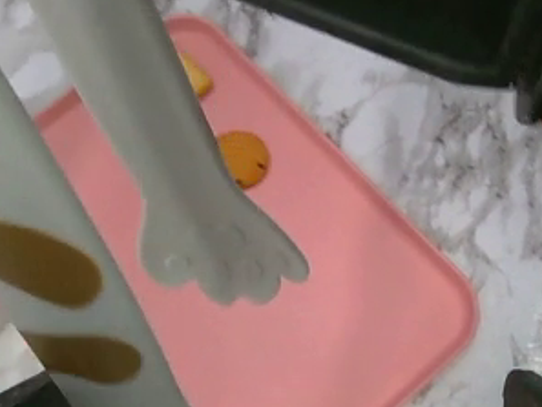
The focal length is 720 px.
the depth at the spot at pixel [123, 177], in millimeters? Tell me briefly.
The spot at pixel [123, 177] lies at roughly 494 mm from the camera.
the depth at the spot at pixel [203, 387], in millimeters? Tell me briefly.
The spot at pixel [203, 387] lies at roughly 437 mm from the camera.
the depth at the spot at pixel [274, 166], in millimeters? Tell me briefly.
The spot at pixel [274, 166] lies at roughly 486 mm from the camera.
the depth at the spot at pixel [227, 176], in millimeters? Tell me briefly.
The spot at pixel [227, 176] lies at roughly 172 mm from the camera.
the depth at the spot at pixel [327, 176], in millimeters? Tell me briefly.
The spot at pixel [327, 176] lies at roughly 480 mm from the camera.
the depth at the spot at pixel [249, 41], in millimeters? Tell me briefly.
The spot at pixel [249, 41] lies at roughly 525 mm from the camera.
